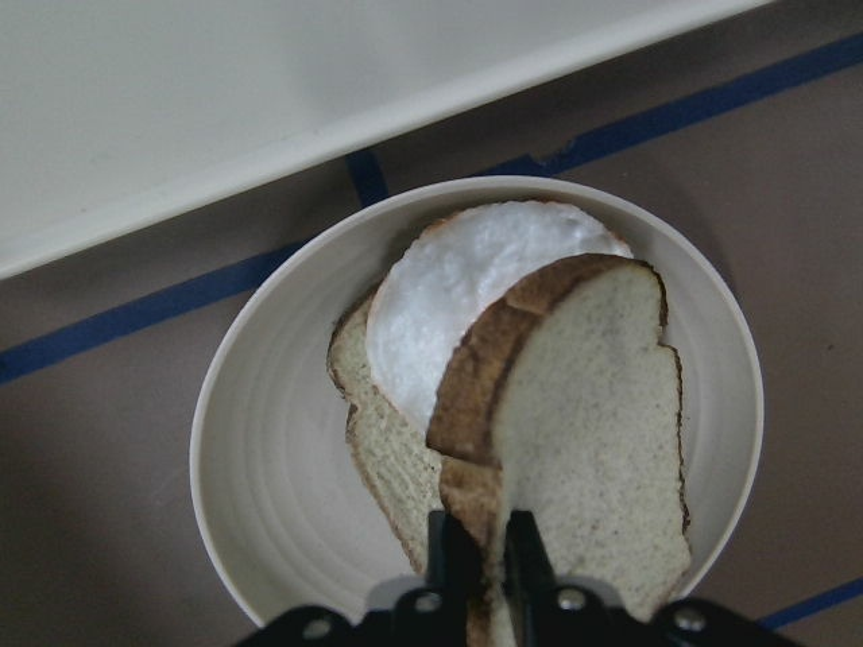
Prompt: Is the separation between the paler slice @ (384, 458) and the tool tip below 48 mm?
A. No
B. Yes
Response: A. No

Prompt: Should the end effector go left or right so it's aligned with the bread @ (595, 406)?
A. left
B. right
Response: B. right

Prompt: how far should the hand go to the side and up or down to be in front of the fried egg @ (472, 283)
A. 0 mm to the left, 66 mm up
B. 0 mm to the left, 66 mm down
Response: A. 0 mm to the left, 66 mm up

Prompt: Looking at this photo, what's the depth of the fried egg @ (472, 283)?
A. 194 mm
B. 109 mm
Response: A. 194 mm

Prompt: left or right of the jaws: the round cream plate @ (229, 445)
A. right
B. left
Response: B. left

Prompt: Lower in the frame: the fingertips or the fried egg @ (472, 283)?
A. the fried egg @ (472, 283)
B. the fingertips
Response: B. the fingertips

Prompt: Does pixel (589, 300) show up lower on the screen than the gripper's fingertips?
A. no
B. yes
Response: A. no

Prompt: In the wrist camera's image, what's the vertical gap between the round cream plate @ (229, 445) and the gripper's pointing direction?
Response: 12 mm up

